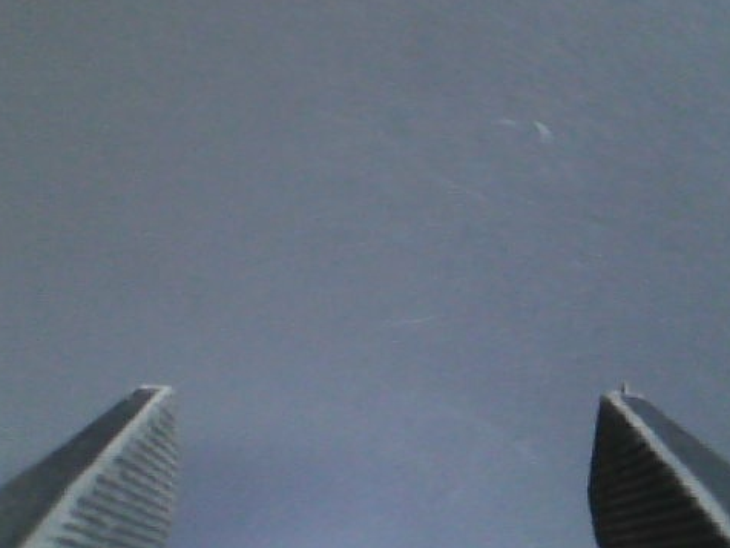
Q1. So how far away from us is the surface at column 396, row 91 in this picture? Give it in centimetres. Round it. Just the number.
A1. 26

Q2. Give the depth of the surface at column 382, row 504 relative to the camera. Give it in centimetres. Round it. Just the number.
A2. 35

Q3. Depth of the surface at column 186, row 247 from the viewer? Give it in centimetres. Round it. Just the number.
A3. 29

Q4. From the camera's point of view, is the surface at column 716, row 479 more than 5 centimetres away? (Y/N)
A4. Y

